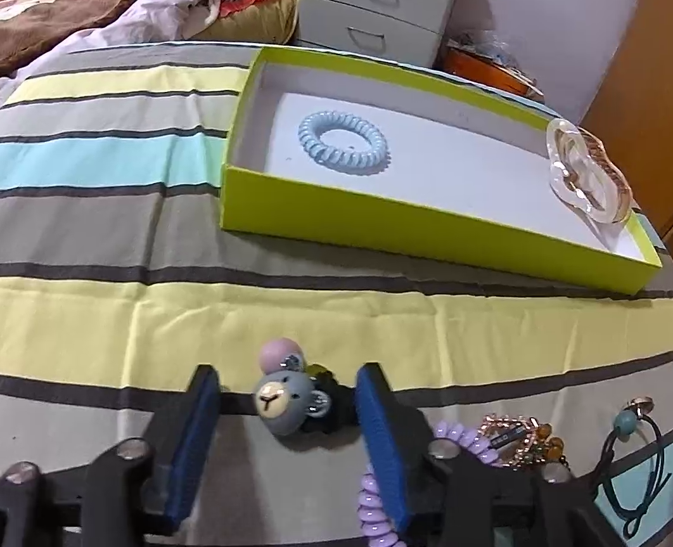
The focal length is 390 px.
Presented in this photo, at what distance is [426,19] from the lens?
2.675 ft

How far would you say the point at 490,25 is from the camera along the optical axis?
3.647ft

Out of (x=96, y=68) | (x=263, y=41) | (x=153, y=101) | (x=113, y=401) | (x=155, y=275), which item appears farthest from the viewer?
(x=263, y=41)

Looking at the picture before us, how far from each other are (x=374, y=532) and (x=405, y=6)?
1.039 metres

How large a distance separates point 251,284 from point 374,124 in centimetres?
15.7

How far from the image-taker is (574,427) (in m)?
0.149

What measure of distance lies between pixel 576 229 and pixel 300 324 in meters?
0.220

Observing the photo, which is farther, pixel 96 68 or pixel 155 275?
pixel 96 68

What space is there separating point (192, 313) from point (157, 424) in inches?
2.43

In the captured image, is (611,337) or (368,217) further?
(611,337)

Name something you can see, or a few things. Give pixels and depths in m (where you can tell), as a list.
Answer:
- teal elastic (634, 465)
- green box (418, 224): 0.163 m
- purple spiral tie (380, 528)
- clear hair clip (586, 173)
- blue spiral tie (342, 141)
- grey bear hair tie (282, 402)

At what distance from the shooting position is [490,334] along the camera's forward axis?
0.552 feet

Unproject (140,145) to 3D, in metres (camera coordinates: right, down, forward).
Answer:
(-0.108, -0.073, 0.190)

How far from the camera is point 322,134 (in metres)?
0.227

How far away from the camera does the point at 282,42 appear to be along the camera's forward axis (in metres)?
0.909

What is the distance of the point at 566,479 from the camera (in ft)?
0.221

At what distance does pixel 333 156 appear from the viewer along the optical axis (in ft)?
0.670

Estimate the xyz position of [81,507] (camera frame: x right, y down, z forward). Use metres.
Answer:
(-0.051, 0.050, 0.057)
